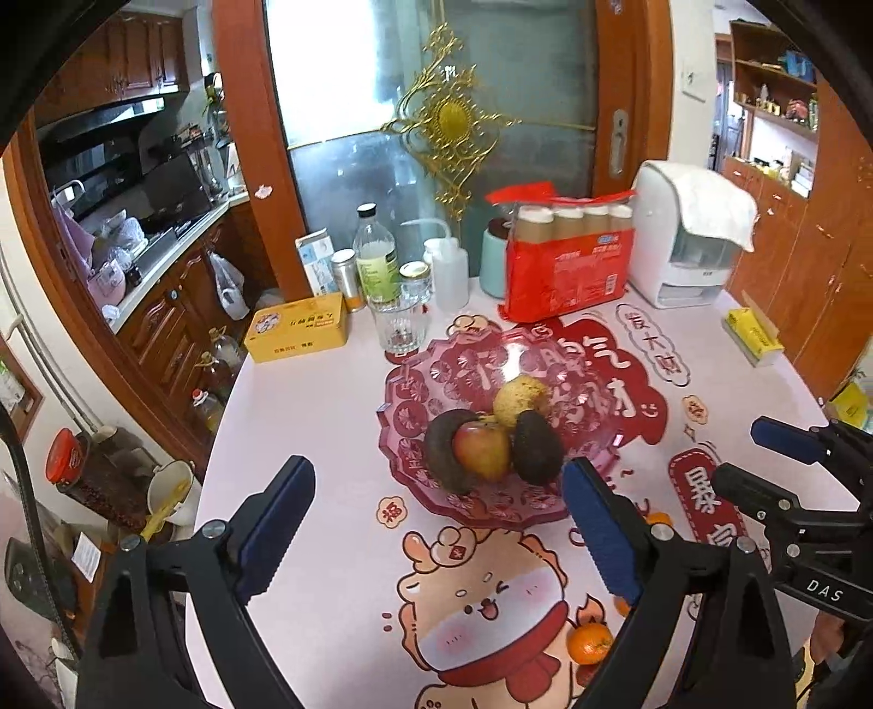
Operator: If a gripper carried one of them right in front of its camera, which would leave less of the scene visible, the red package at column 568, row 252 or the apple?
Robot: The red package.
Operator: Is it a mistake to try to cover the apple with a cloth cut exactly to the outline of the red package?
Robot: No.
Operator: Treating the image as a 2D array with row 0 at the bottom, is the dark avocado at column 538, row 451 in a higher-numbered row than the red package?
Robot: No.
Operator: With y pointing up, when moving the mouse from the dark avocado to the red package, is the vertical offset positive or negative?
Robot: Positive.
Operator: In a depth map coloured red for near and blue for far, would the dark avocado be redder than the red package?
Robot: Yes.
